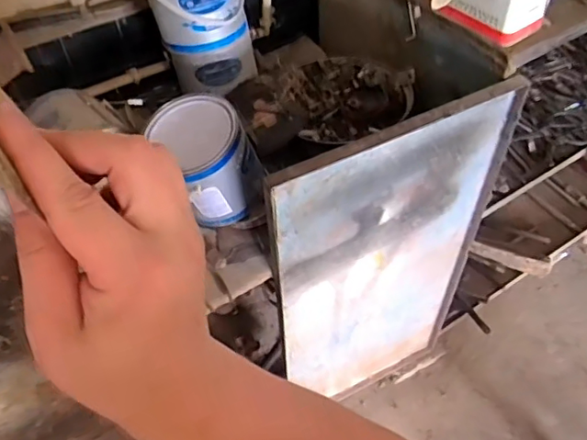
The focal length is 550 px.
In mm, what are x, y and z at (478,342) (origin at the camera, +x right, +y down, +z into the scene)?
(557, 368, 1671)

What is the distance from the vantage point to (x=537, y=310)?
1822mm

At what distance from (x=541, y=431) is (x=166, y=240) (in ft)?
5.382

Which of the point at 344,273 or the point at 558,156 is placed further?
the point at 558,156

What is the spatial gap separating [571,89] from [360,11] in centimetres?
78.0

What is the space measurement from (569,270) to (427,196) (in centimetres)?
115.2

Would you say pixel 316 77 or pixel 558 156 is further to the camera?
pixel 558 156

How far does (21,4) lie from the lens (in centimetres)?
103.8

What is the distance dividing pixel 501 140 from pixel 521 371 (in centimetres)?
98.2

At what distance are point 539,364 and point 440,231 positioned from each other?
0.864 metres

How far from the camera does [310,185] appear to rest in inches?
31.37

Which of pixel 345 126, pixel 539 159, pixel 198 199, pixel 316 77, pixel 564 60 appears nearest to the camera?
pixel 198 199

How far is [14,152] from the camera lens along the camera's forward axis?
0.214m

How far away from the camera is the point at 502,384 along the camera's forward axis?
163.9 cm

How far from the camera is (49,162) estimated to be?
0.218 m

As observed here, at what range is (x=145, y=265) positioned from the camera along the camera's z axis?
227 millimetres

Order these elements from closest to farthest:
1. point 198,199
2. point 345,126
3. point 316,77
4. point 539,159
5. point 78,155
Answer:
point 78,155 → point 198,199 → point 345,126 → point 316,77 → point 539,159

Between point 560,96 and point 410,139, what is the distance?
2.910ft

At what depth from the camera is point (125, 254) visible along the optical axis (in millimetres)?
225

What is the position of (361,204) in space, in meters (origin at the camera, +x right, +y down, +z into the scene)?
(0.112, -0.026, 0.910)

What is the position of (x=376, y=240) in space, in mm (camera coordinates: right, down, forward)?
(152, 37, 1017)

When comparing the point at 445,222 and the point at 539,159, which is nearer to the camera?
the point at 445,222

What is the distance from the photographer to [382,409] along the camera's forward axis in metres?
1.641
